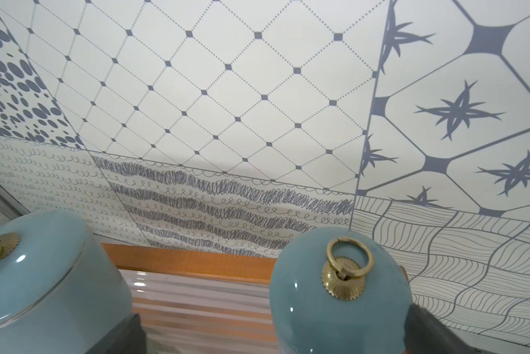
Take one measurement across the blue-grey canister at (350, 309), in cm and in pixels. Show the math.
True size ≈ 7.1 cm
Edge pixels: (274, 327), (411, 296)
Size in pixels = √((411 - 274)² + (327 - 296)²) = 140 px
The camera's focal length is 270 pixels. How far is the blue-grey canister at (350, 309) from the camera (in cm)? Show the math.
Depth = focal length · true size / size in pixels = 270 · 7.1 / 140 = 13.7 cm
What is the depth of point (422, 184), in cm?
28.8
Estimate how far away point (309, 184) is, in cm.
33.5
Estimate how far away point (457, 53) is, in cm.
20.2
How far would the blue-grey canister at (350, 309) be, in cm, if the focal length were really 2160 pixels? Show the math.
Depth = focal length · true size / size in pixels = 2160 · 7.1 / 140 = 109.5 cm
